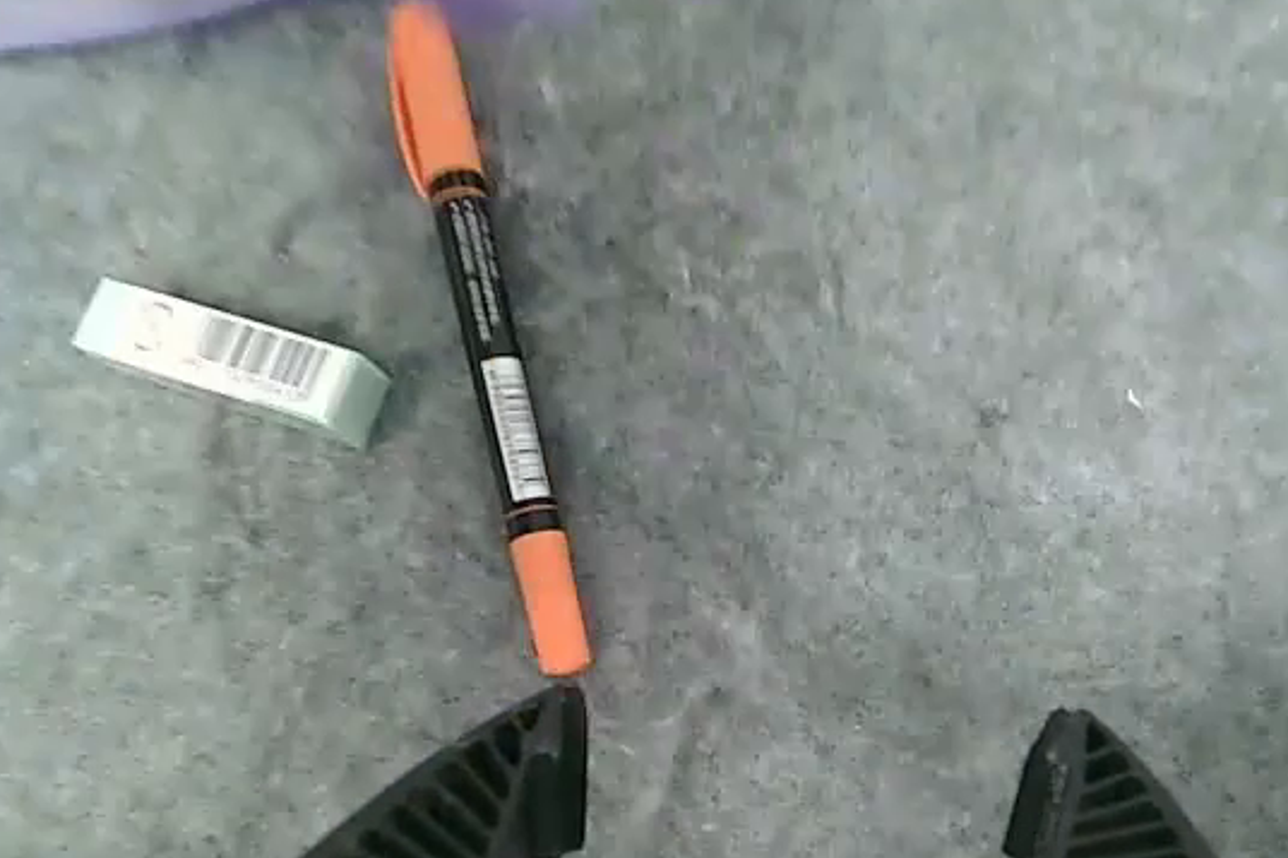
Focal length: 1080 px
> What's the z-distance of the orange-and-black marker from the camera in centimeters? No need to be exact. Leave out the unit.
21
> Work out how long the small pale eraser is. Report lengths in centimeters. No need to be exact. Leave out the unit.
6
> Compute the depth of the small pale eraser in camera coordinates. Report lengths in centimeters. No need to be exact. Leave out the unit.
21
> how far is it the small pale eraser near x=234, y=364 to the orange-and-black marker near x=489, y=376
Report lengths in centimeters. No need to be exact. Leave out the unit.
5
